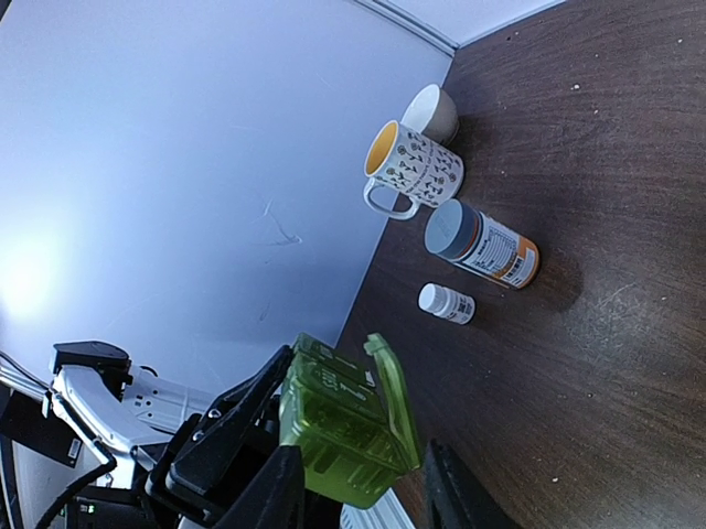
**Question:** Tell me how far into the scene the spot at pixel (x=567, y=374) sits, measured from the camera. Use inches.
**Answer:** approximately 10.5in

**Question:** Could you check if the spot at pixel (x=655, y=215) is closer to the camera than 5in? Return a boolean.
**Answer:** false

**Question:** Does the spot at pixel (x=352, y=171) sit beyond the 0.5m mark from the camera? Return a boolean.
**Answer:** true

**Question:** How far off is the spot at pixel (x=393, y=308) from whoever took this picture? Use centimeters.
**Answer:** approximately 56.9cm

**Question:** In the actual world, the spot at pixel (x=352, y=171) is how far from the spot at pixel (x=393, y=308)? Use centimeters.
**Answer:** approximately 29.3cm

